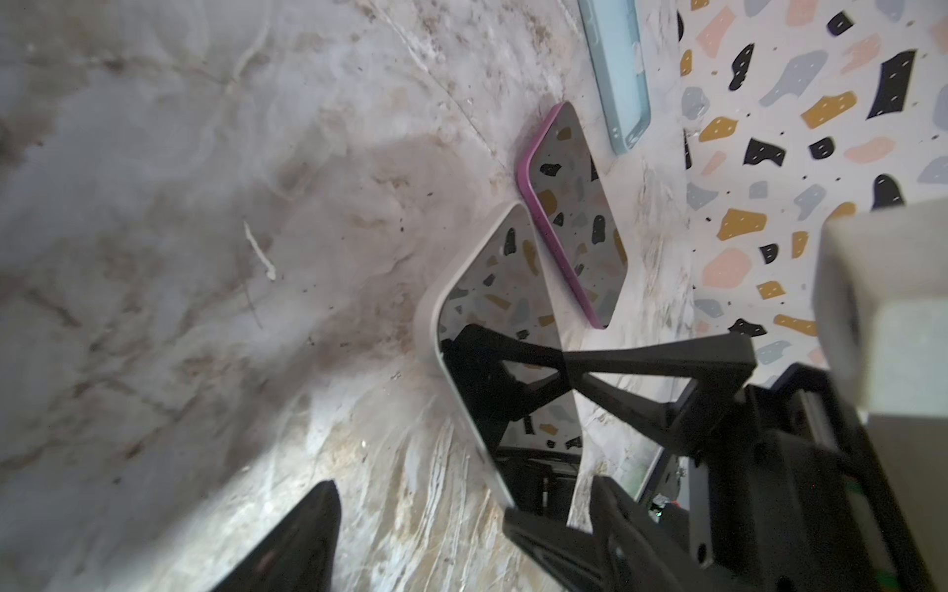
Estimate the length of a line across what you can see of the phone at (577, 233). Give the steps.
Physical span ≈ 14.7 cm
Opposite edges: (540, 129), (609, 322)
Span in the image = √((609 - 540)² + (322 - 129)²) = 205 px
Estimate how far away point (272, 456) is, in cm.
11.1
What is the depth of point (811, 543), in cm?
8.8
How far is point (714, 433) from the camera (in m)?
0.155
